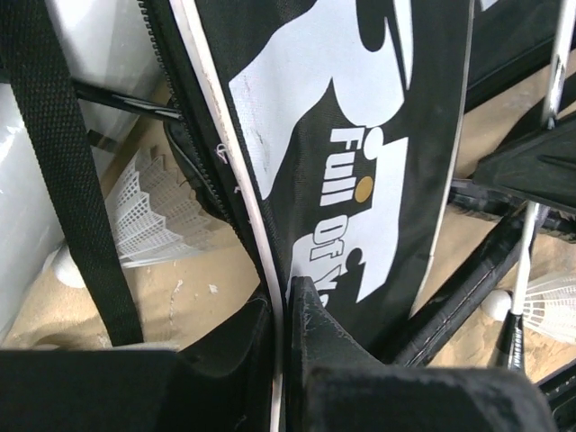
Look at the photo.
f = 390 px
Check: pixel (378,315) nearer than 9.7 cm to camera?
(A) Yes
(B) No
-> (B)
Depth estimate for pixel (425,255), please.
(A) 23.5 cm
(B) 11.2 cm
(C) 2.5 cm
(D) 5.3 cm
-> (A)
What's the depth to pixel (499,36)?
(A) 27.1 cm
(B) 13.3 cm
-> (A)
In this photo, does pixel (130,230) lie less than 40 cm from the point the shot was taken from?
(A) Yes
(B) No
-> (A)
